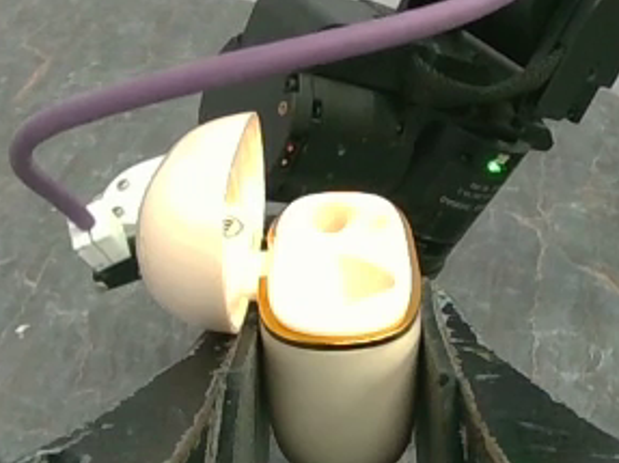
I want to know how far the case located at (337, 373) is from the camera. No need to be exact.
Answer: Looks like 4 inches.
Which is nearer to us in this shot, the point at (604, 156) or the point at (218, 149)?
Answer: Going with the point at (218, 149).
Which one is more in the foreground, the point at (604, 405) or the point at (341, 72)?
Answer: Going with the point at (341, 72).
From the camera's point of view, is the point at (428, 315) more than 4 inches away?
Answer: Yes
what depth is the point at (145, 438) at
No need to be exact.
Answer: About 3 inches from the camera.
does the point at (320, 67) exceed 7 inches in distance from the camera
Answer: Yes
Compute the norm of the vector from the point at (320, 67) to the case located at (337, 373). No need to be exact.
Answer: Somewhere around 6 inches.
